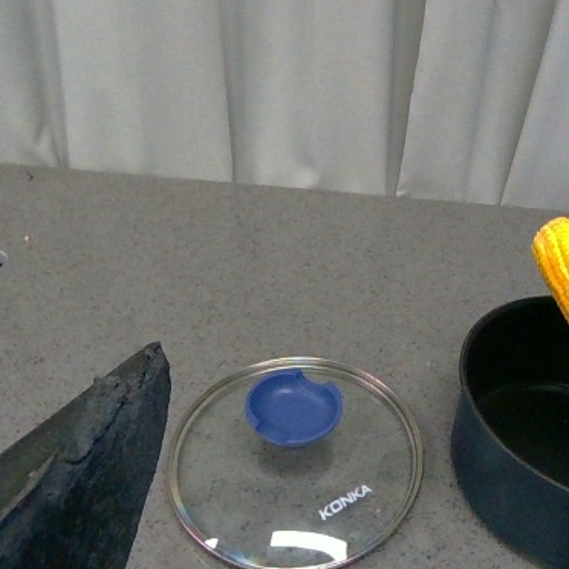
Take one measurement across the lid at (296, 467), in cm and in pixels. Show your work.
Physical size: about 16.6 cm
Opposite edges: (169, 467), (421, 467)
Size in the image = 421 - 169 = 252 px
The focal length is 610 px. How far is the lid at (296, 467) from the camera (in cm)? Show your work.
Distance from the camera = focal length * physical size / size in the image = 610 * 16.6 / 252 = 40.2 cm
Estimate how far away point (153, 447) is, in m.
0.09
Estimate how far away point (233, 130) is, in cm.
70.8
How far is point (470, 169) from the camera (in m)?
0.71
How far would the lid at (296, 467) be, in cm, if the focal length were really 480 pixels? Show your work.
Distance from the camera = focal length * physical size / size in the image = 480 * 16.6 / 252 = 31.6 cm
